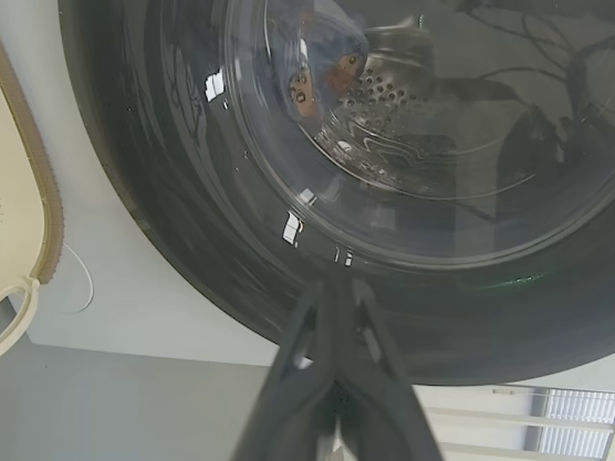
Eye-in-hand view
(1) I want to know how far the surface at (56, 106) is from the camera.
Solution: Looks like 420 millimetres.
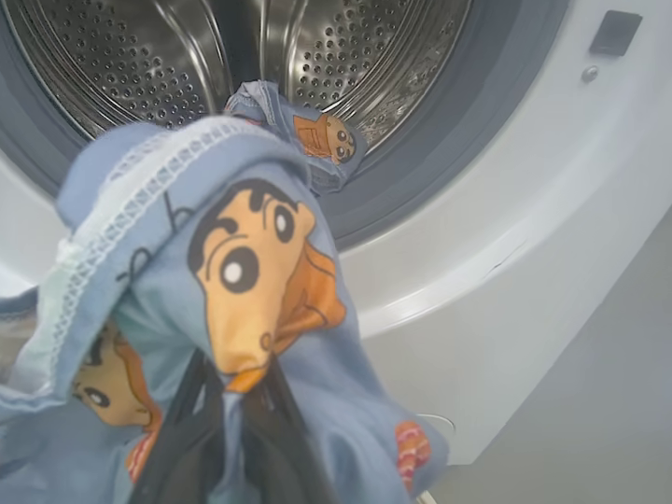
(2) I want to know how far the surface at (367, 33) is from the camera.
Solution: Looks like 562 millimetres.
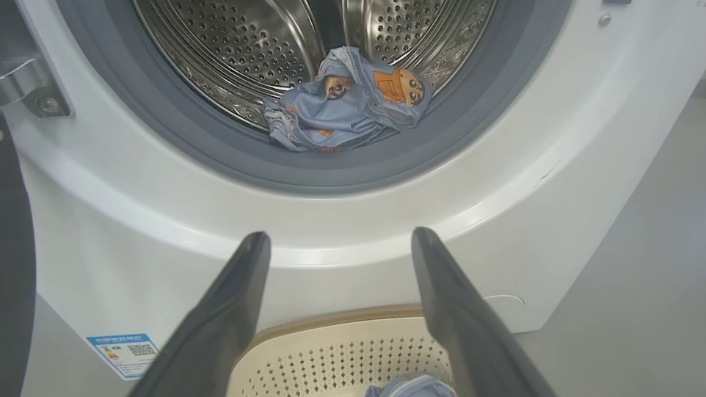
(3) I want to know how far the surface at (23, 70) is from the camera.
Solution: Looks like 195 millimetres.
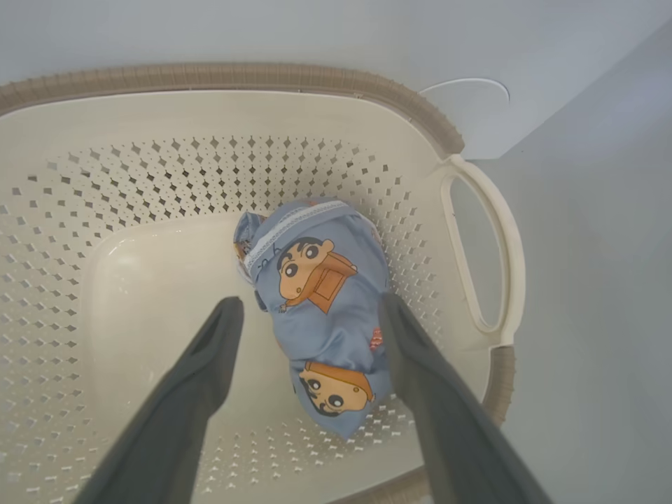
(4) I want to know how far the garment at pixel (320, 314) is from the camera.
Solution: Looks like 210 millimetres.
